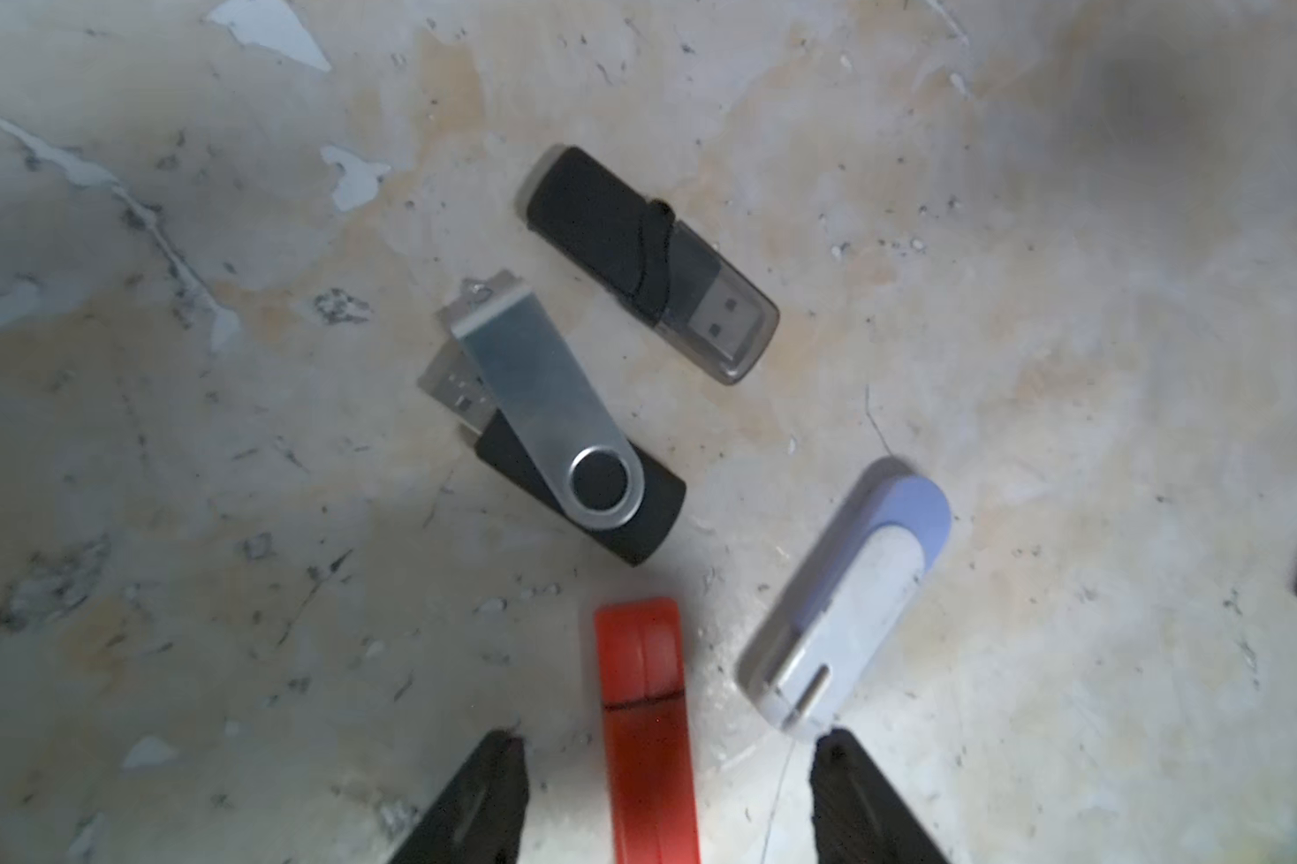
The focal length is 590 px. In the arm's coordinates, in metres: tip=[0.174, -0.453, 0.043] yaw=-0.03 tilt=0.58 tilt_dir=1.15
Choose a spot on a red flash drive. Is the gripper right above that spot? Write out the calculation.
Red flash drive: pixel (648, 756)
Spot straight below the gripper: (652, 701)
Error right in the image: about -0.001 m
Error up in the image: about -0.010 m
Image right, in the arm's axes = (cos(yaw), sin(yaw)) = (cos(-0.03), sin(-0.03)) = (1.000, -0.030)
Image up, in the arm's axes = (-sin(yaw), cos(yaw)) = (0.030, 1.000)
Move = error right * image right + error up * image up = -0.001 * (1.000, -0.030) + (-0.010) * (0.030, 1.000) = (-0.001, -0.010) m
Goal = tip + move = (0.174, -0.453) + (-0.001, -0.010) = (0.173, -0.463) m
Distance to move = sqrt((-0.001)^2 + (-0.010)^2) = 0.010 m
Lined up (within 0.02 m)? 0.010 < 0.02, so yes
